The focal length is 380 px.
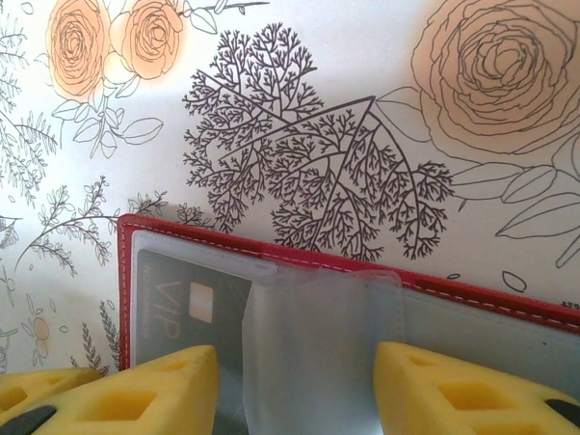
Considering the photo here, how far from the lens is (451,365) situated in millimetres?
76

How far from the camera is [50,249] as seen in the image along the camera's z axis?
6.57 inches

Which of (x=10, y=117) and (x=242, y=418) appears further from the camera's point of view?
(x=10, y=117)

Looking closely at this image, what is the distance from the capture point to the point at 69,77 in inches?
5.79

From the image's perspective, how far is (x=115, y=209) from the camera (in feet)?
0.466

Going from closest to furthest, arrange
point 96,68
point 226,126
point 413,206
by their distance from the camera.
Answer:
1. point 413,206
2. point 226,126
3. point 96,68

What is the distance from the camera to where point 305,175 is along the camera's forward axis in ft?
0.334

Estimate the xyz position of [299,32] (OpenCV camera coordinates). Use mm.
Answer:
(2, -48, 98)

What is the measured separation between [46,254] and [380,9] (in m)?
0.168

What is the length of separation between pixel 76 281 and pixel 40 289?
0.030 meters

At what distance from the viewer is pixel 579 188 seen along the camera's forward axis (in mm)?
73

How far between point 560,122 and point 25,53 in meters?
0.195

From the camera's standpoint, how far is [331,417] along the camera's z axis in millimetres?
94

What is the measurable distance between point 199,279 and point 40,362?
5.14 inches

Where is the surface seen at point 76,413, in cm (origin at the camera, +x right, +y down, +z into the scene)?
(-3.5, 3.3, 6.2)

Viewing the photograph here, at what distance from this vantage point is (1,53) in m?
0.169

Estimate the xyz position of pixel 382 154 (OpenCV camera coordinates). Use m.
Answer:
(0.022, -0.015, 0.091)

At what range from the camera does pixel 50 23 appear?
149mm

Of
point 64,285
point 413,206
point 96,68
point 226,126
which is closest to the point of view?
point 413,206

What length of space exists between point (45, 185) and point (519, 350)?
0.182m

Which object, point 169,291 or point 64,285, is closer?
point 169,291

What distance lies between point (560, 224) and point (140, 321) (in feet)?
0.394
